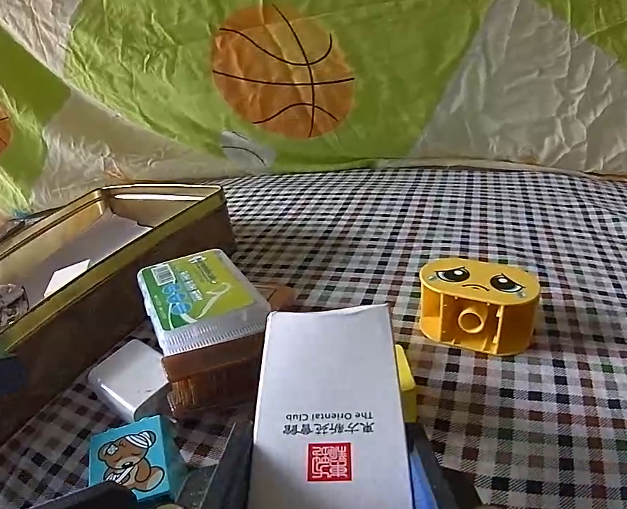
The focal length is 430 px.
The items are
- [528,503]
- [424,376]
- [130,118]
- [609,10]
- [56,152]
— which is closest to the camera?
[528,503]

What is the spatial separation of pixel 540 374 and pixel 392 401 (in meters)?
0.110

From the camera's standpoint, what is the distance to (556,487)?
12.1 cm

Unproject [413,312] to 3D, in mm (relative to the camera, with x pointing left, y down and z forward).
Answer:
(-56, 32, 235)

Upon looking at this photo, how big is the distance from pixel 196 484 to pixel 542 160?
45.5cm

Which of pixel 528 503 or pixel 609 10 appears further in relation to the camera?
pixel 609 10

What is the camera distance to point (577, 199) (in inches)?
13.75

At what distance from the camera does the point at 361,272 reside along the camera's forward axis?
0.283 meters

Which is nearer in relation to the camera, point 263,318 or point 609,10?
point 263,318

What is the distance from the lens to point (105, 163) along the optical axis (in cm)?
54.9

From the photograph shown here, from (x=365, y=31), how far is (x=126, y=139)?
0.338 meters

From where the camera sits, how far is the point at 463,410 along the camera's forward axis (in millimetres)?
165

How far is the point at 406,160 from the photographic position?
45.8 centimetres

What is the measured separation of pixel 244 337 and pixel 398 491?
10.4cm

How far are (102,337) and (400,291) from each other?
18.4 centimetres

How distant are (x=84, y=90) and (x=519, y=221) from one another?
544 mm

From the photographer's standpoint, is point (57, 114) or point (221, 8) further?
point (57, 114)

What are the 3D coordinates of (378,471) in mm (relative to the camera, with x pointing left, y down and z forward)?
(-15, 51, 92)

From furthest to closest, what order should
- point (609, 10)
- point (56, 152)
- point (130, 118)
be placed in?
point (56, 152) → point (130, 118) → point (609, 10)

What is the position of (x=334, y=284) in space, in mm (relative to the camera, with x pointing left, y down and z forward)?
(-14, 19, 273)

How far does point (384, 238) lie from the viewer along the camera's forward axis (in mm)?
324

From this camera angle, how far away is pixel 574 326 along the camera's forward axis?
0.201 metres

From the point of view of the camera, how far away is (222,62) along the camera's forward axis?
437 millimetres
